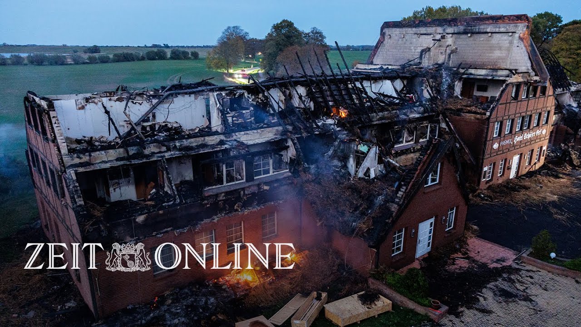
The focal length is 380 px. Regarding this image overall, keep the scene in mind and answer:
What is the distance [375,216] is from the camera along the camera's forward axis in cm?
1738

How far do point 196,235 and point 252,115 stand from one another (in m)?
7.27

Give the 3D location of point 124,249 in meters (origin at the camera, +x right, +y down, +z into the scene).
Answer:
(-6.83, 3.53, 15.48)

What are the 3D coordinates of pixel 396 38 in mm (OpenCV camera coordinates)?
(10006, -11763, 35625)

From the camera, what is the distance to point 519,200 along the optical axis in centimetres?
2816

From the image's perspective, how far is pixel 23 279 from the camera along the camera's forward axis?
1930cm

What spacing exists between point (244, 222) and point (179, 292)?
14.2 ft

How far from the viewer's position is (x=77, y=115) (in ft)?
59.8

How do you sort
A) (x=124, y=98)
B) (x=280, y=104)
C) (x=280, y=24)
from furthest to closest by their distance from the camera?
(x=280, y=24)
(x=280, y=104)
(x=124, y=98)

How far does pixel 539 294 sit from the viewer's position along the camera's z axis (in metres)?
17.0

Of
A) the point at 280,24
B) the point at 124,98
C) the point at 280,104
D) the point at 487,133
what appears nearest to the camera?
the point at 124,98

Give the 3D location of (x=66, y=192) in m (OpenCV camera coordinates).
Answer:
(-9.29, 1.21, 15.66)

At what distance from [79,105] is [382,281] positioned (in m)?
16.4

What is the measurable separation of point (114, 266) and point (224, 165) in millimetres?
6331

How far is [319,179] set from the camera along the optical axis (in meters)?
19.7

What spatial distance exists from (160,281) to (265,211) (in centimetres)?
577

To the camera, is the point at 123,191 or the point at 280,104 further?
the point at 280,104

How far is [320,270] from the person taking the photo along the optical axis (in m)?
18.4

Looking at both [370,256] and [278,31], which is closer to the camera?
[370,256]

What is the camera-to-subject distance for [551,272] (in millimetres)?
18672

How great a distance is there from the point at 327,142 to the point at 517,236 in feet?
42.1

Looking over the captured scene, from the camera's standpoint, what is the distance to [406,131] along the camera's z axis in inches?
1043

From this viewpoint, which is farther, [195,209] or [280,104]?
[280,104]
